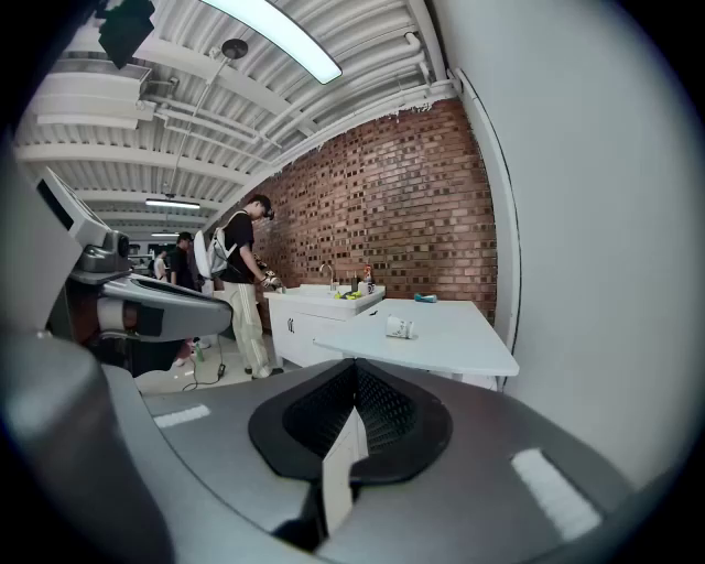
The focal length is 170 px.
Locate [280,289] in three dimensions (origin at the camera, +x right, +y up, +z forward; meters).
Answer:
(-0.702, -0.105, 1.508)

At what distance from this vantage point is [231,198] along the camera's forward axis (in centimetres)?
310.9

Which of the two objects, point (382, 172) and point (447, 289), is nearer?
point (447, 289)

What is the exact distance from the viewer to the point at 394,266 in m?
1.314

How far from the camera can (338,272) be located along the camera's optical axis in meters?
1.607

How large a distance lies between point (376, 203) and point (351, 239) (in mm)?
389

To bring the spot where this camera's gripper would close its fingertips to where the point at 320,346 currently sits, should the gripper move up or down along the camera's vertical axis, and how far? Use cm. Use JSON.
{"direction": "down", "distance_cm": 17.0}

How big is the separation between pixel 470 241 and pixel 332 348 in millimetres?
1126

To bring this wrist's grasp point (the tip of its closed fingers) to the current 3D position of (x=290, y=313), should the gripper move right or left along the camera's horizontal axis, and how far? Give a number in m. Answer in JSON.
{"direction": "left", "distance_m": 0.524}

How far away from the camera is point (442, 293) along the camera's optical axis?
1.133m

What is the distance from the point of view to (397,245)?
1.292 meters

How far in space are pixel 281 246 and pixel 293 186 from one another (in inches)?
31.10

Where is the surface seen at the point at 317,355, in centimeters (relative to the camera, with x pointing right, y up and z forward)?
(-27.5, -58.7, 118.5)

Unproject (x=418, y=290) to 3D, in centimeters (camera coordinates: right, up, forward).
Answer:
(49.1, -9.3, 122.6)

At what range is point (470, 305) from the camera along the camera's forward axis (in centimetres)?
83.1

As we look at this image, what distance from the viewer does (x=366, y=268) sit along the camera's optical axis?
136.2 centimetres

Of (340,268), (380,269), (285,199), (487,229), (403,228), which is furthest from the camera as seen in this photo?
(285,199)

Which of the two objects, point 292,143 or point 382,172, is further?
point 292,143

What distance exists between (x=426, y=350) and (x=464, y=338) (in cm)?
15.6

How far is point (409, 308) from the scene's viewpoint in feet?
2.886

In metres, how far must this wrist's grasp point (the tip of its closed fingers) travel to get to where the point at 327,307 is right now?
1.004

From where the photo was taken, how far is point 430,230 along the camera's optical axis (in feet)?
3.772

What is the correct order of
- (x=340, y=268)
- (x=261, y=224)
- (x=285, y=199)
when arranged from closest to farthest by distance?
(x=340, y=268), (x=285, y=199), (x=261, y=224)

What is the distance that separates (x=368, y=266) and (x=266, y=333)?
7.017ft

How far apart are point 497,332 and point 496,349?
0.756 m

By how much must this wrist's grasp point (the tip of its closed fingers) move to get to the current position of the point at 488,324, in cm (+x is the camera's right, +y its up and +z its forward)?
(53.2, -12.8, 42.7)

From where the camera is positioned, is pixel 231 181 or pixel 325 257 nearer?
pixel 325 257
